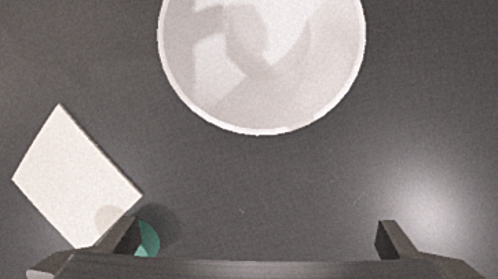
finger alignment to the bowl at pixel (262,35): Right by 0.000 m, up by 0.080 m
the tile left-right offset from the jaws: Left by 0.148 m
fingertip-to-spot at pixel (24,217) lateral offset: Left by 0.224 m
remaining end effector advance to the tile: 0.093 m
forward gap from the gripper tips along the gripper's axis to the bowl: 0.086 m
